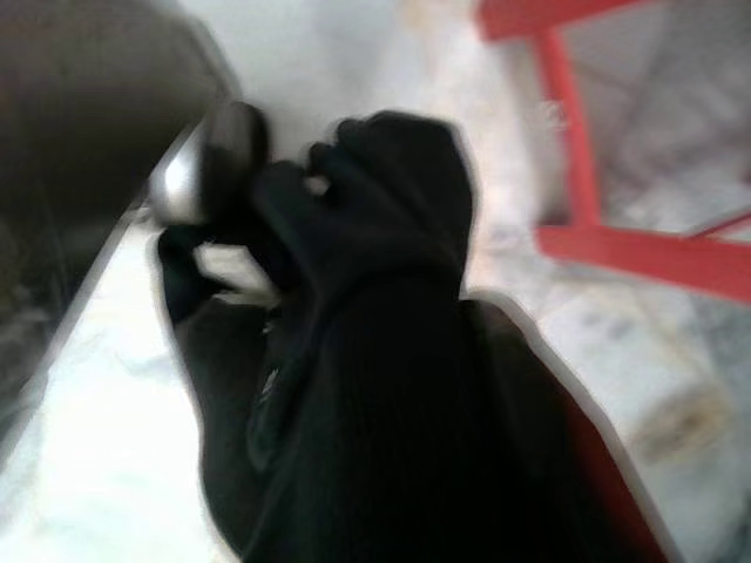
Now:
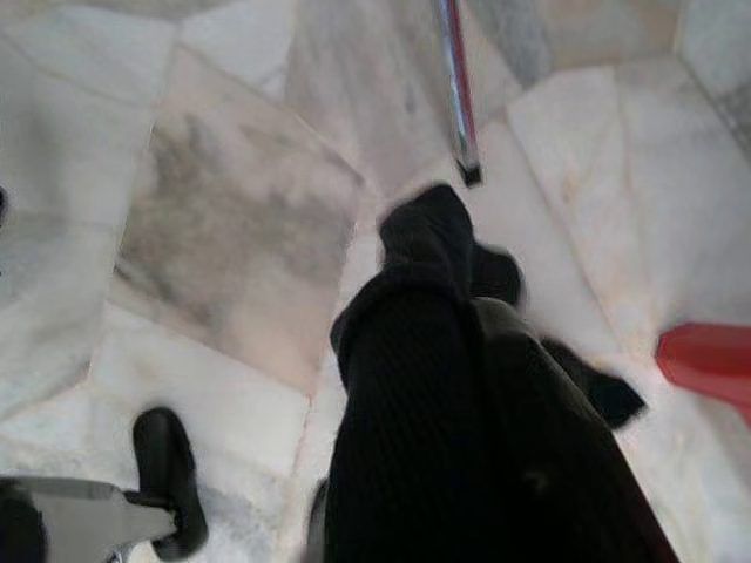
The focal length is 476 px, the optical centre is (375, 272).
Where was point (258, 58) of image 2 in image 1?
out of view
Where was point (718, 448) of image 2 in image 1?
[516, 117]
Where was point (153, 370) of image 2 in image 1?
out of view
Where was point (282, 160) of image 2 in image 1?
out of view
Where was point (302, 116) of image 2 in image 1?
out of view
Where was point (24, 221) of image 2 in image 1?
out of view
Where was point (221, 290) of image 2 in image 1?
out of view
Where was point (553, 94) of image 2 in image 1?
out of view
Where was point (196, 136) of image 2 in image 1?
out of view
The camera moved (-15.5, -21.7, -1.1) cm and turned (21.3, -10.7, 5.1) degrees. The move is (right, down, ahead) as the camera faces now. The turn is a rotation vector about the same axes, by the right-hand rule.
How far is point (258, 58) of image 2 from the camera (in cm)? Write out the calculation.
In image 1: out of view, so can't triangulate
Depth ≈ 66.1 cm
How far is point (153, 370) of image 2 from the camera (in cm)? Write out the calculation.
In image 1: out of view, so can't triangulate
Depth ≈ 64.6 cm
